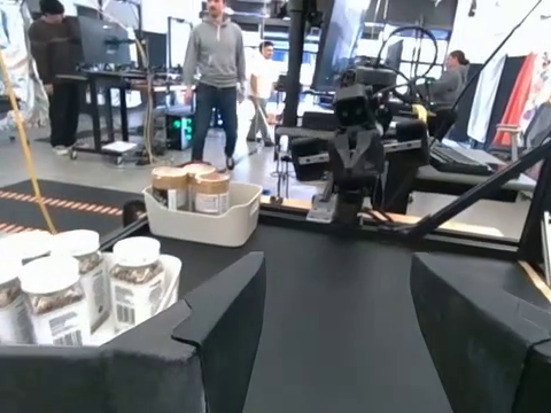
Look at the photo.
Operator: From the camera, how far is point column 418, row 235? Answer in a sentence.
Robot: I'd say 721 millimetres.
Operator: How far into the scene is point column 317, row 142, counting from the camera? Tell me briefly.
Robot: Roughly 532 millimetres.
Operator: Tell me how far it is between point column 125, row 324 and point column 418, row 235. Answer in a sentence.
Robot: I get 548 millimetres.
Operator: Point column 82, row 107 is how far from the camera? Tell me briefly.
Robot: Roughly 4425 millimetres.
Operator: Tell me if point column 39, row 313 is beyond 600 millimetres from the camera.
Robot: No
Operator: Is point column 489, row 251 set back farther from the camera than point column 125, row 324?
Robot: Yes
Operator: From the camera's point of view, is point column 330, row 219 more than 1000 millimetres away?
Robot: No
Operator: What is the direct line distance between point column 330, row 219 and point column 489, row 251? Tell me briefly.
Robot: Roughly 318 millimetres.
